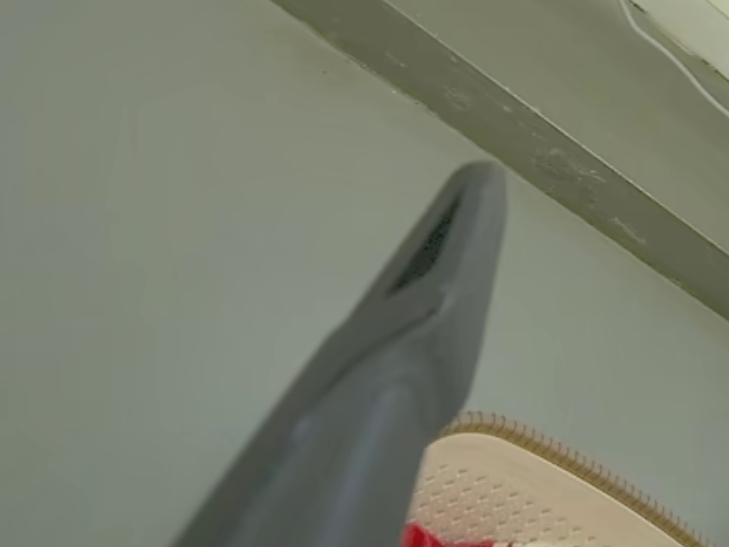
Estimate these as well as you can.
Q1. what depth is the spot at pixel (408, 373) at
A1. 3.1 in

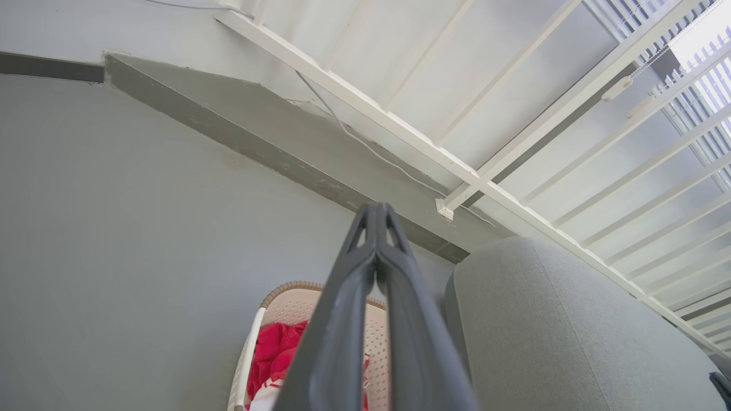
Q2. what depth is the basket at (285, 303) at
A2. 17.2 in

